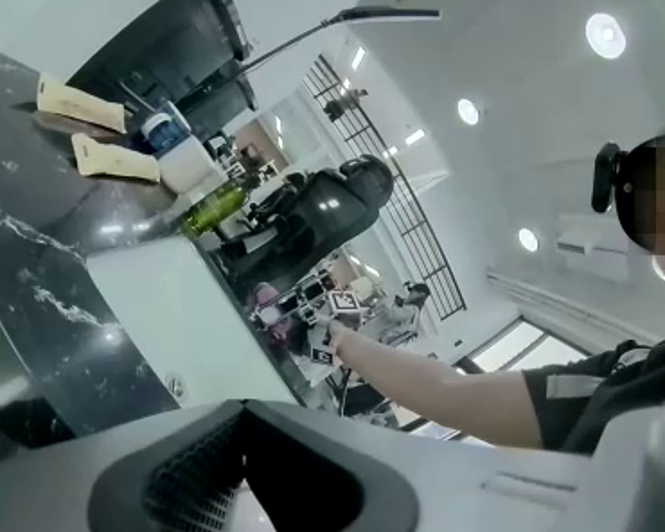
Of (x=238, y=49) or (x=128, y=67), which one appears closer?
(x=128, y=67)

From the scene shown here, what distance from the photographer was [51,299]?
0.346 feet

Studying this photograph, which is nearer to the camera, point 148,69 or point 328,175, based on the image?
point 148,69

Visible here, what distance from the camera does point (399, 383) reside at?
49.1cm

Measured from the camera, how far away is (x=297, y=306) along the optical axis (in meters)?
0.566

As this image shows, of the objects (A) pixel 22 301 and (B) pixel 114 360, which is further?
(B) pixel 114 360

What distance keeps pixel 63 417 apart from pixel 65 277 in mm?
96

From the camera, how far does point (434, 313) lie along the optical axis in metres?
6.780

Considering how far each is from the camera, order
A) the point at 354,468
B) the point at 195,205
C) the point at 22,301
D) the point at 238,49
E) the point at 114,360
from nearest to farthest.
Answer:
the point at 354,468
the point at 22,301
the point at 114,360
the point at 195,205
the point at 238,49

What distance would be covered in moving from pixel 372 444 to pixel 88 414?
0.491 feet

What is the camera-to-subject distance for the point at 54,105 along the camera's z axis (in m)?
0.166

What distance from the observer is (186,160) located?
0.421 meters

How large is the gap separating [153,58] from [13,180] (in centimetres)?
109.4

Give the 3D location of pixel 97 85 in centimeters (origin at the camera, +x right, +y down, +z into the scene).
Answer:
(-80.6, -70.5, 63.9)

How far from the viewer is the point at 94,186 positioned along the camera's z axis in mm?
202

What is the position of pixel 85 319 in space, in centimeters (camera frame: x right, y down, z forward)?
(-15.8, 3.7, 12.7)

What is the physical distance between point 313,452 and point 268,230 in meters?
1.128

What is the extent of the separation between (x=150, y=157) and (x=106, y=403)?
0.377 m

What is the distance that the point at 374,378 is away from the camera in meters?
0.517

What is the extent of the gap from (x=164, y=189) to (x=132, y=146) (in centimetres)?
9.6

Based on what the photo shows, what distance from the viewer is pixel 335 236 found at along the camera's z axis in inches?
40.05

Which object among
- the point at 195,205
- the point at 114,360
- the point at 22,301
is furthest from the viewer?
the point at 195,205

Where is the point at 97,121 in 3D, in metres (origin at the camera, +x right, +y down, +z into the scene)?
(-0.307, -0.212, 0.255)
